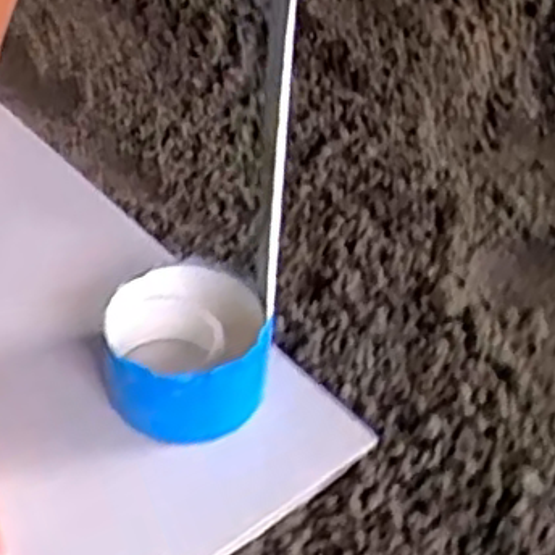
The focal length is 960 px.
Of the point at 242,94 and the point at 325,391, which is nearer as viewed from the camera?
the point at 325,391

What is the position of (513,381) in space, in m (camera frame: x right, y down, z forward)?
(0.110, 0.048, 0.463)

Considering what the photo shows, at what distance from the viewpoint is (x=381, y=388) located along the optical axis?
0.46 meters

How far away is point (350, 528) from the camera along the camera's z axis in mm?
408

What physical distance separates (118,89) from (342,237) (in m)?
0.21

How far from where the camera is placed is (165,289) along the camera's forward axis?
45.8cm

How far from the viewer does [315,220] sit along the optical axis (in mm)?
540

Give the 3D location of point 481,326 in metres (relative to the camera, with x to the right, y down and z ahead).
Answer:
(0.099, 0.024, 0.482)

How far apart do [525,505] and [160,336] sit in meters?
0.18

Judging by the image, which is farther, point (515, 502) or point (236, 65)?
point (236, 65)

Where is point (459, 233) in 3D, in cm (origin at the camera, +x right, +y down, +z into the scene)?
(9.9, -2.5, 53.6)

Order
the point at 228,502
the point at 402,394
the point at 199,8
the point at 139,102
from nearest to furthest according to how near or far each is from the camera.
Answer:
the point at 228,502 < the point at 402,394 < the point at 139,102 < the point at 199,8

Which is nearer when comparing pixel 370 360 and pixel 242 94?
pixel 370 360

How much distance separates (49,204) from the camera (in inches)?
21.81

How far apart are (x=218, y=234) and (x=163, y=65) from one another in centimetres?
17.9

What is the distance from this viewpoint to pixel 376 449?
435mm

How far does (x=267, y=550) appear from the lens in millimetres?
403

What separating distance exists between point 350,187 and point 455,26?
19.6cm

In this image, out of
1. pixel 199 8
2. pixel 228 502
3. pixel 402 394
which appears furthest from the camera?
pixel 199 8

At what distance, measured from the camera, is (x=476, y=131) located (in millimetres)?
664

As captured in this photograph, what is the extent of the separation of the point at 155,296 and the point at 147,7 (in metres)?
0.33

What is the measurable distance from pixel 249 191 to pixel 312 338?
123mm

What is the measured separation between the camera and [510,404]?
1.506ft
